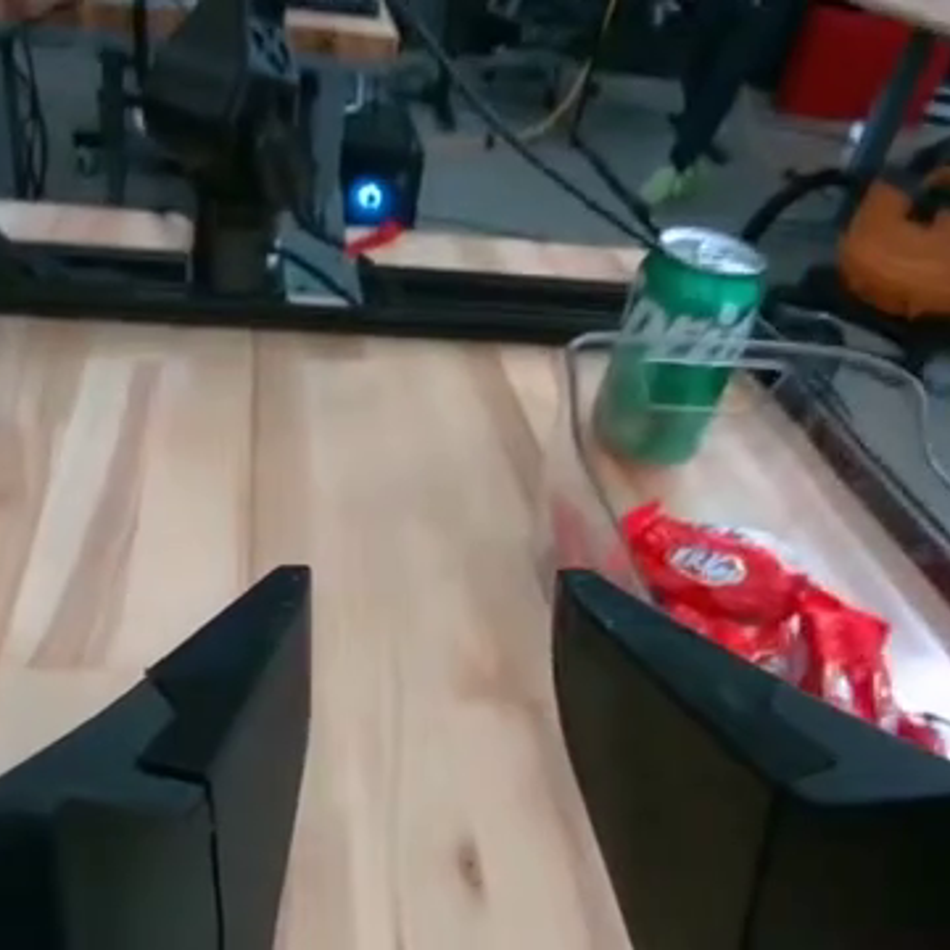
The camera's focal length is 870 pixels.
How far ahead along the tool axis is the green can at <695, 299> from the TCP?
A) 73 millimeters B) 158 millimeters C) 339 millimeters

C) 339 millimeters

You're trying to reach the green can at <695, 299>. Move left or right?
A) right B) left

A) right

